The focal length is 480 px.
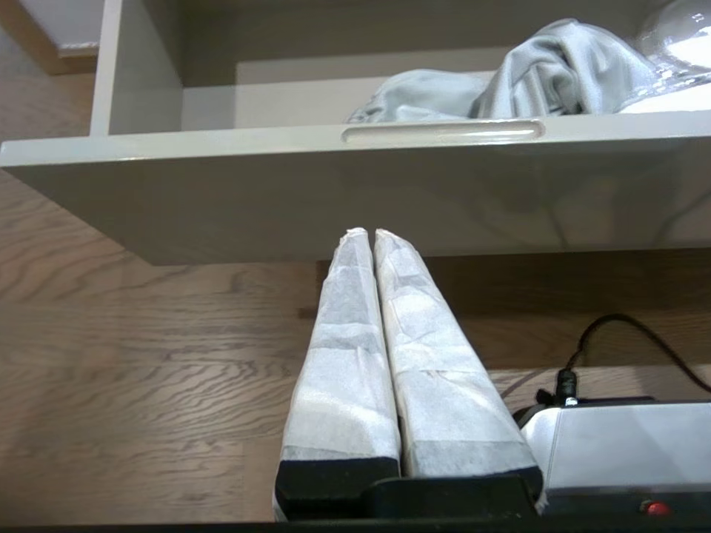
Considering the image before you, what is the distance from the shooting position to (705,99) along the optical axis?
1.681 ft

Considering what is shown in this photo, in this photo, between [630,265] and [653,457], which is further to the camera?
[630,265]

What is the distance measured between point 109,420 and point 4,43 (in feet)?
2.94

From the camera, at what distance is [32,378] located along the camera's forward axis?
2.767 ft

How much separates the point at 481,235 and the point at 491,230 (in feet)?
0.03

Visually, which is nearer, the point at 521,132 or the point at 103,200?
the point at 521,132

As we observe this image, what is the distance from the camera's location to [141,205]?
1.189 feet

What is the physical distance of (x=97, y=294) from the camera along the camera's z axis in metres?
0.89

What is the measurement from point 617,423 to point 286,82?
565 millimetres

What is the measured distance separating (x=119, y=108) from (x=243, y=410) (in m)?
0.59

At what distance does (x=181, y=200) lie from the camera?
0.36 meters

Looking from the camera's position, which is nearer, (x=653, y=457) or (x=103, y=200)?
(x=103, y=200)

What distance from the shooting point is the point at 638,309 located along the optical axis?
0.90 m

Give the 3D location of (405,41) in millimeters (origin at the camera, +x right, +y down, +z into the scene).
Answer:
(57, -263, 573)

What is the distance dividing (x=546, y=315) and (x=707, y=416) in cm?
31.4

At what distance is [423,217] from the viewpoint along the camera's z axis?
40.5 centimetres

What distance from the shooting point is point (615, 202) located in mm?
395

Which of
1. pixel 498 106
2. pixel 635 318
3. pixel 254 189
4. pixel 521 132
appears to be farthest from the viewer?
pixel 635 318

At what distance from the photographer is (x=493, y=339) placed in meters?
0.88

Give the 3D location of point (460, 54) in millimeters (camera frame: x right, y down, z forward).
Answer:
(119, -245, 568)

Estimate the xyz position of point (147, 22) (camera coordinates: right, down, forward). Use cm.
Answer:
(-20.0, -23.4, 45.3)

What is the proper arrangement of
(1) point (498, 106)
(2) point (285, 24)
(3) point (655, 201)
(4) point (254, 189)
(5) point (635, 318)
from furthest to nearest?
1. (5) point (635, 318)
2. (2) point (285, 24)
3. (1) point (498, 106)
4. (3) point (655, 201)
5. (4) point (254, 189)

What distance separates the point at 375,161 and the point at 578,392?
0.71 m
